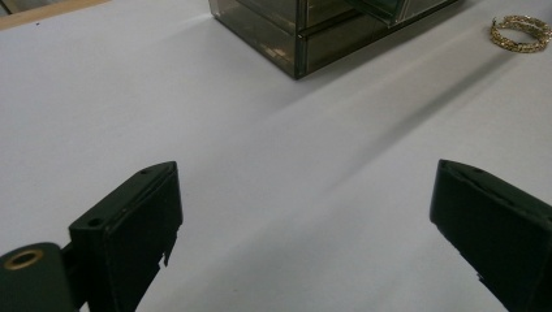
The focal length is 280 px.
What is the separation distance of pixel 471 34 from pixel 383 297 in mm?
251

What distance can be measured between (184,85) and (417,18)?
8.80 inches

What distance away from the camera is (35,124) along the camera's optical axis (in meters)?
0.195

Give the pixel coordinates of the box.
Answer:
(306, 31)

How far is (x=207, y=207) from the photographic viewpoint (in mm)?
152

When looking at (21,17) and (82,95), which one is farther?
(21,17)

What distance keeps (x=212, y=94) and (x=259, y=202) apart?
98 millimetres

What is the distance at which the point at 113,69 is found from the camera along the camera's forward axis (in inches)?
9.15

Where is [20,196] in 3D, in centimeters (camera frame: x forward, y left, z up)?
(15.9, 14.5, -2.3)

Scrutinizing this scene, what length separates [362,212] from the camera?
0.148 m

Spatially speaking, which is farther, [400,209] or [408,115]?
[408,115]

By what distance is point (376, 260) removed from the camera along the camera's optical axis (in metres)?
0.133

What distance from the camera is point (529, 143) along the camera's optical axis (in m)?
0.173

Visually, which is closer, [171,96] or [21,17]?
[171,96]

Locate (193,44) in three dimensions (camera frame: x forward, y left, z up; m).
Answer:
(0.253, 0.075, 0.100)

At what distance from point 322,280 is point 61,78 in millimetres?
248

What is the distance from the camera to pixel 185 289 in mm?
127

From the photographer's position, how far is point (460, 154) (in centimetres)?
17.0
